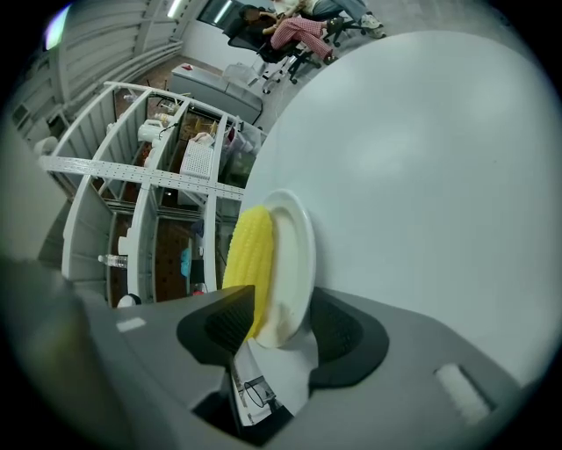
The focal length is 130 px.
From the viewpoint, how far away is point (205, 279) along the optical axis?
68.0 cm

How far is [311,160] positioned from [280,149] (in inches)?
2.48

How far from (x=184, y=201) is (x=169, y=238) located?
38.1 cm

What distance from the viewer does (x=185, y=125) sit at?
0.964 m

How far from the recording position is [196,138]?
2.951ft

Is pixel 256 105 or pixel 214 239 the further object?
pixel 256 105

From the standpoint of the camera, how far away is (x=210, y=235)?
0.742m

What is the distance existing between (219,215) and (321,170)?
141.7 centimetres

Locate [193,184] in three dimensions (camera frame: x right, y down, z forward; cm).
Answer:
(-56.6, -24.6, 73.5)

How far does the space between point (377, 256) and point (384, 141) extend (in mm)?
69

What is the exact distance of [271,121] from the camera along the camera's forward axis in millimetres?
1481

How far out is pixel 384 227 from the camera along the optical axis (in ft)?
0.202

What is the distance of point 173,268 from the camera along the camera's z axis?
3.211 ft

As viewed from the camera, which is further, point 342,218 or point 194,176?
point 194,176

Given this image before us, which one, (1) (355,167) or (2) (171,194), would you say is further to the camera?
(2) (171,194)

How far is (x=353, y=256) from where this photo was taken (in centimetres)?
7.4

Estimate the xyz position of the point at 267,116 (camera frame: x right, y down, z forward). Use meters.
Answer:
(-0.221, -1.512, 1.590)
